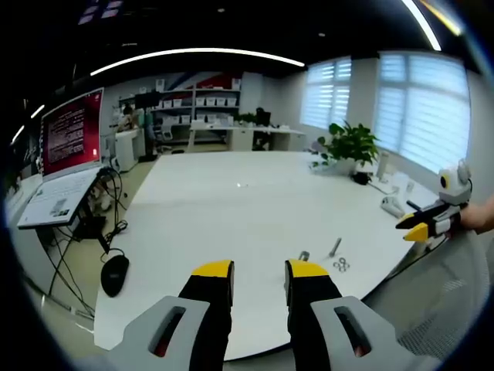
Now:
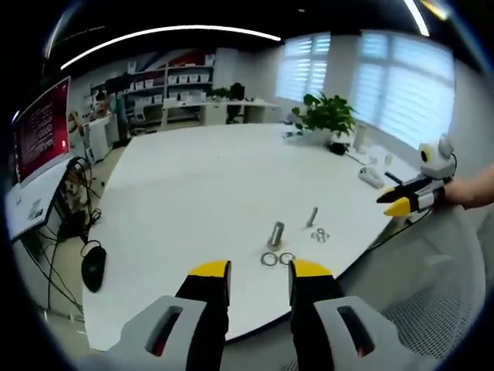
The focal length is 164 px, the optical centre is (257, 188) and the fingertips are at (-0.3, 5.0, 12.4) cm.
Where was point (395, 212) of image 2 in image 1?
[414, 237]
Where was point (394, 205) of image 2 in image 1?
[413, 230]
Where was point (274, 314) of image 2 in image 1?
[284, 339]
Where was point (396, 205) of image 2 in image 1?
[414, 231]
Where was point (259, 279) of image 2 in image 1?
[280, 303]
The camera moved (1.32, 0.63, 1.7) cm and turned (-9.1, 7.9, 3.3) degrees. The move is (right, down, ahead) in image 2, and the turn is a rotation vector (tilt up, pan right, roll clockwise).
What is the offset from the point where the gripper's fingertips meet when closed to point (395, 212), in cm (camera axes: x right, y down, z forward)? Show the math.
Match in image 1: (414, 237)
Lens distortion: too large to triangulate
Estimated depth ≈ 19.4 cm
Right of the camera ≈ 22.7 cm
Down from the camera ≈ 3.9 cm
Offset = (right, down, depth) − fingertips = (22.7, 3.9, 19.4) − (-0.3, 5.0, 12.4) = (23.0, -1.1, 7.0) cm
Between the fingers? no
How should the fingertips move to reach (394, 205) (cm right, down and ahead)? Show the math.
Match in image 1: (413, 230)
Lens distortion: too large to triangulate
Estimated depth ≈ 19.6 cm
Right of the camera ≈ 22.5 cm
Down from the camera ≈ 2.8 cm
Offset = (right, down, depth) − fingertips = (22.5, 2.8, 19.6) − (-0.3, 5.0, 12.4) = (22.8, -2.2, 7.2) cm
Between the fingers? no
